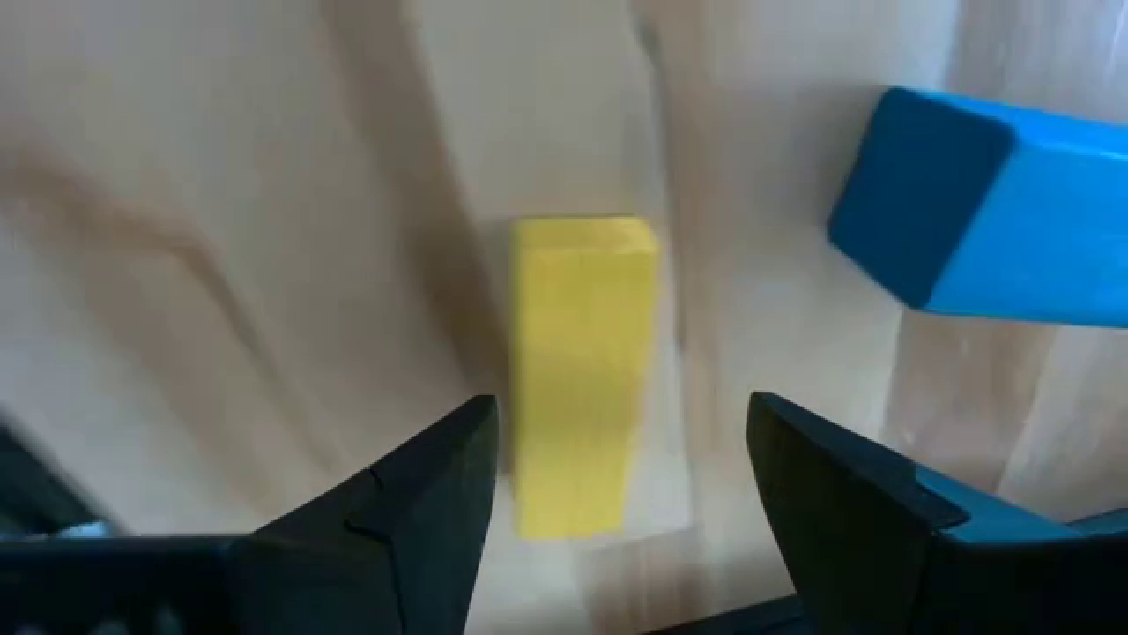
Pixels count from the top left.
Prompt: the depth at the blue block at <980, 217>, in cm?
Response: 8.3

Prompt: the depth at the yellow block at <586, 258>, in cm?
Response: 9.3

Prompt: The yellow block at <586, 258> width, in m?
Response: 0.025

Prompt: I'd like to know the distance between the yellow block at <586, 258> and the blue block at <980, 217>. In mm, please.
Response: 59

